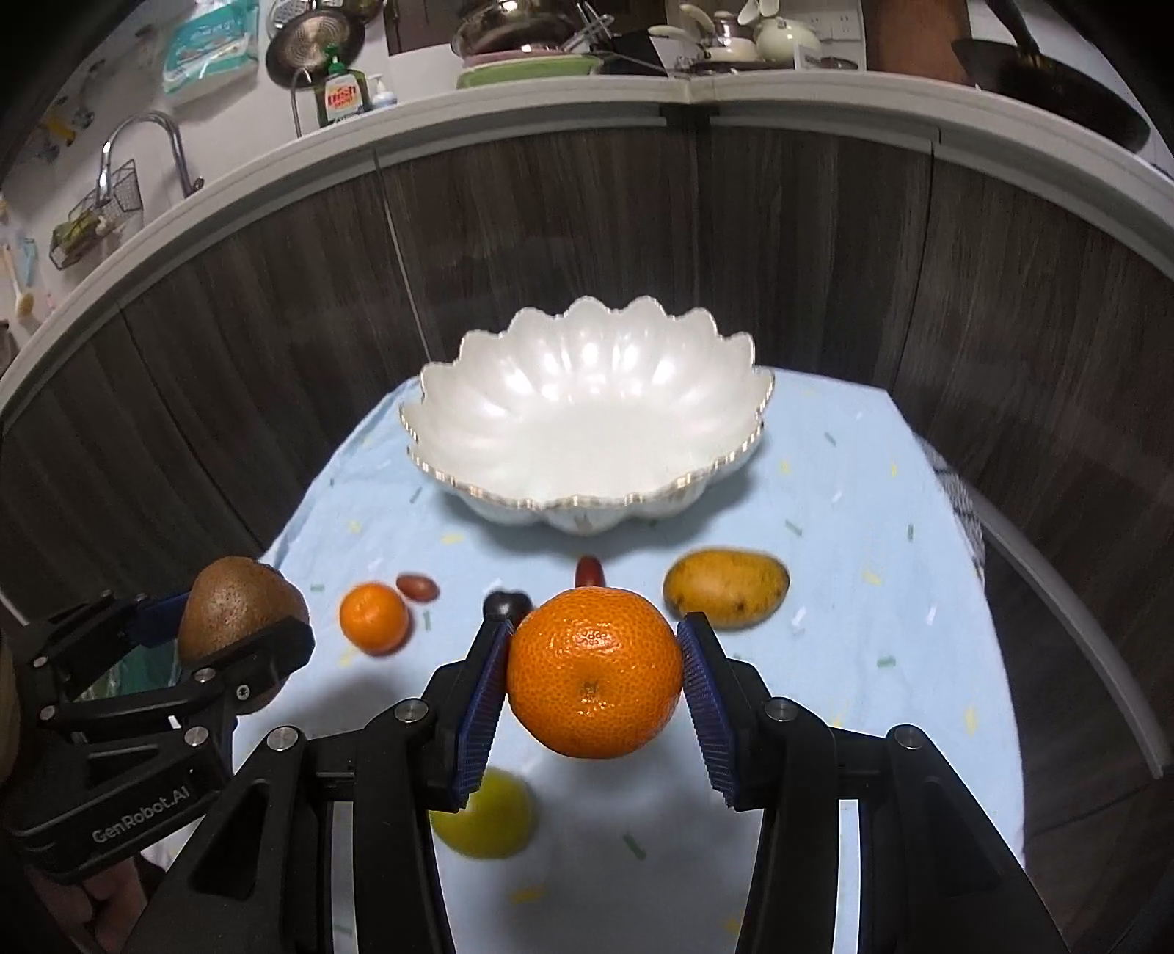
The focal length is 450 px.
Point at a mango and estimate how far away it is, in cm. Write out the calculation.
Location: (727, 589)
Endpoints: (726, 547), (726, 630)
Span in pixels = 630 - 547 = 83 px
True span ≈ 4.6 cm
Depth = focal length · true span / span in pixels = 450 · 4.6 / 83 = 24.9 cm
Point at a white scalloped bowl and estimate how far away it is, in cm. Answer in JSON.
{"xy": [588, 423], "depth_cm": 39.0}
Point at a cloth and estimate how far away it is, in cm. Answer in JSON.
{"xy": [844, 529], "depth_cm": 28.5}
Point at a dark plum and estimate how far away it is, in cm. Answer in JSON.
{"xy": [507, 604], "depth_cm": 25.3}
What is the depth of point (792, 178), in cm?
39.5
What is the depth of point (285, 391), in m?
0.50
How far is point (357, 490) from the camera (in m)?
0.36
